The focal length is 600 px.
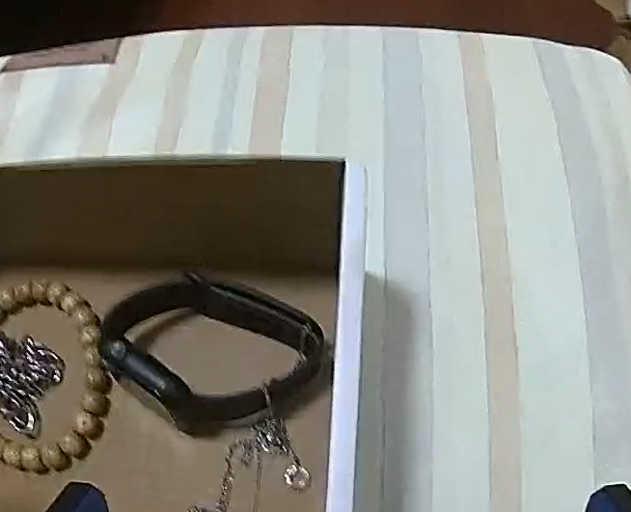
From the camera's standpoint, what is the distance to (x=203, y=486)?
0.196 meters

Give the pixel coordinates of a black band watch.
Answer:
(215,358)

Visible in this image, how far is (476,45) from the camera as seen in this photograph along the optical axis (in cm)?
28.3

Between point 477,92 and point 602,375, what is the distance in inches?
5.60

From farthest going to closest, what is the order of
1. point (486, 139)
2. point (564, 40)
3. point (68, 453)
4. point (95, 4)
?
point (95, 4)
point (564, 40)
point (486, 139)
point (68, 453)

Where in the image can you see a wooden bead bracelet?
(32, 377)

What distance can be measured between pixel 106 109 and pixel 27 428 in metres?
0.157

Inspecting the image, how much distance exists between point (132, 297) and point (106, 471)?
0.065 m

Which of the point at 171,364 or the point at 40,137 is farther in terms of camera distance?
the point at 40,137

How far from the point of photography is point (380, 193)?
24.7cm

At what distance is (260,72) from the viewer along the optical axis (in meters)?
0.282

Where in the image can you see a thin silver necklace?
(244,478)

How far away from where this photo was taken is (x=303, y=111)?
0.270 m

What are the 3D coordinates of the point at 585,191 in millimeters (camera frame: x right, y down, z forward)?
(116, -30, 239)

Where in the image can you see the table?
(524, 266)

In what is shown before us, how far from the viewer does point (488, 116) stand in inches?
10.28

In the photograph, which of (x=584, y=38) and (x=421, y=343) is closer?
(x=421, y=343)

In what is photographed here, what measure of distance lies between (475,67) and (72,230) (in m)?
0.198

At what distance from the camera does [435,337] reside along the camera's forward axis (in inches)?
8.55

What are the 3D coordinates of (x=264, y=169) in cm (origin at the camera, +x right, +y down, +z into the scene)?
(-1.5, -2.6, 17.5)

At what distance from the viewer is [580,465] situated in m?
0.190
